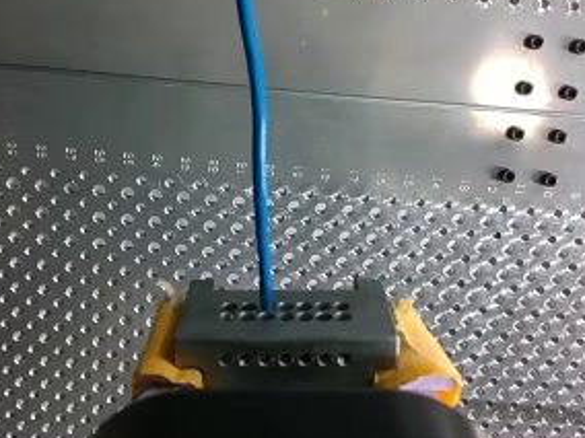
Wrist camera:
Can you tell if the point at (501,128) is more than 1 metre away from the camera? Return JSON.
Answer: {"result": false}
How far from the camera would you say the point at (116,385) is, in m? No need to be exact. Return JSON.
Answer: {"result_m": 0.48}
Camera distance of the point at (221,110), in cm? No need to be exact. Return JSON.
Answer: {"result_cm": 43}
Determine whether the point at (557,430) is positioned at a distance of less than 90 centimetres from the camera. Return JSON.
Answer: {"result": true}
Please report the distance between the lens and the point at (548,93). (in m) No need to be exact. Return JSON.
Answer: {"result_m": 0.43}
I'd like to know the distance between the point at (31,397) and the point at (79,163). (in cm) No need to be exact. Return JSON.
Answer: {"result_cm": 20}
